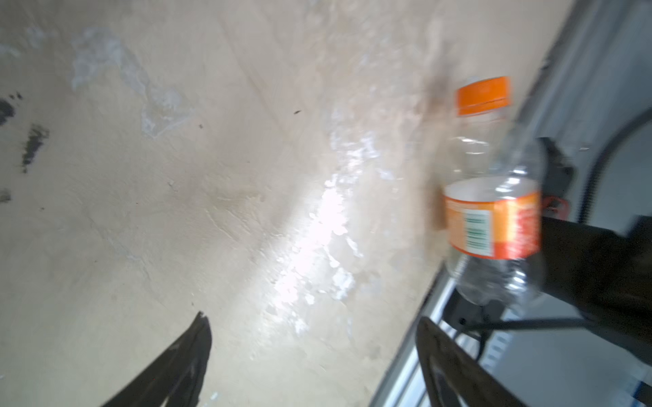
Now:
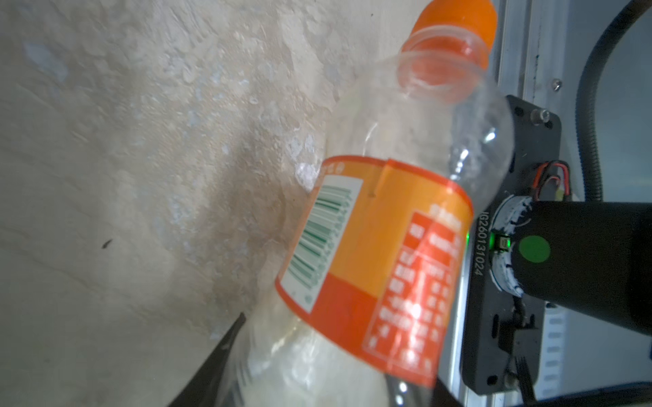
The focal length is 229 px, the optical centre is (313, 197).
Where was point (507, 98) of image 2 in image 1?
[543, 139]
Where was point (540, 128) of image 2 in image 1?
[559, 171]
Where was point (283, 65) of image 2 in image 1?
[421, 52]
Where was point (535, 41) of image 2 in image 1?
[581, 109]
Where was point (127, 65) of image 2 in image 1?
[343, 13]
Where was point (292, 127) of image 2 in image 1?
[411, 93]
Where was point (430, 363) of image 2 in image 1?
moved
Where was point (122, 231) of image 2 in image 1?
[306, 109]
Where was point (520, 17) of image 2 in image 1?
[579, 86]
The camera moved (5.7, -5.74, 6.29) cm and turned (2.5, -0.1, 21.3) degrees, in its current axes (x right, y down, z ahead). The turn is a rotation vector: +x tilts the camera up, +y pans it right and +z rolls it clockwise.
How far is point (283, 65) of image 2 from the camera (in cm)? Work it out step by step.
Same point in image 1: (421, 52)
Lens distortion: small, but non-square pixels can throw off triangulation
Estimated depth ≈ 11.7 cm
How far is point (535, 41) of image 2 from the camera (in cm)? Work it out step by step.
Same point in image 1: (581, 109)
Lens distortion: small, but non-square pixels can throw off triangulation
Estimated depth ≈ 18.4 cm
